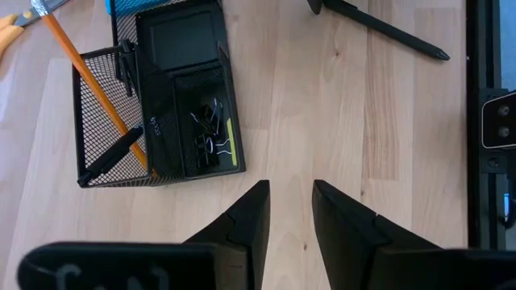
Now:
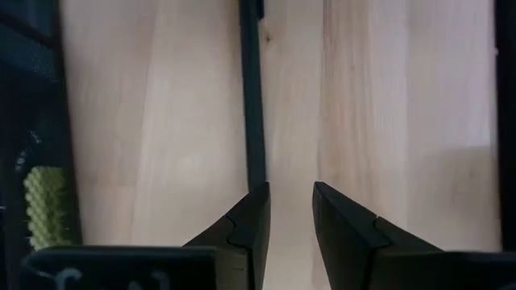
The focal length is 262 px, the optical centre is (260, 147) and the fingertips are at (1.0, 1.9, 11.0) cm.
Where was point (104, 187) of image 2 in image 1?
[253, 129]
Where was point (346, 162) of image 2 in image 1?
[380, 128]
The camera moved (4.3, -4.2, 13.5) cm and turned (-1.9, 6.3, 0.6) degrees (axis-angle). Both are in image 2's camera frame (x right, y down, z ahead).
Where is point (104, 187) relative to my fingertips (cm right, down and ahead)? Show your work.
Same point in image 1: (253, 129)
Lens distortion: small
Corrected for the turn = (253, 129) rotated by (1.9, -6.3, -0.6) degrees = (224, 120)
Parallax in x = 224 - 104 = 120 px
Pixels from centre = 224 - 260 = -36 px
Depth = (focal length * move right - pixels from centre * move ahead) / parallax = (262 * 4.3 - (-36) * 13.5) / 120 = (1126.6 - (-486)) / 120 = 1612.6 / 120 = 13.4 cm
Right of the camera = (x - centre x) * depth / focal length = (104 - 260) * 13.4 / 262 = -8.0 cm
Down from the camera = (y - centre y) * depth / focal length = (187 - 147) * 13.4 / 262 = 2.0 cm
From the fingertips = (right, down, depth) - fingertips = (-8.0, 2.0, 13.4) - (1.0, 1.9, 11.0) = (-9.0, 0.1, 2.4) cm
Would the fingertips close on that exact spot? no
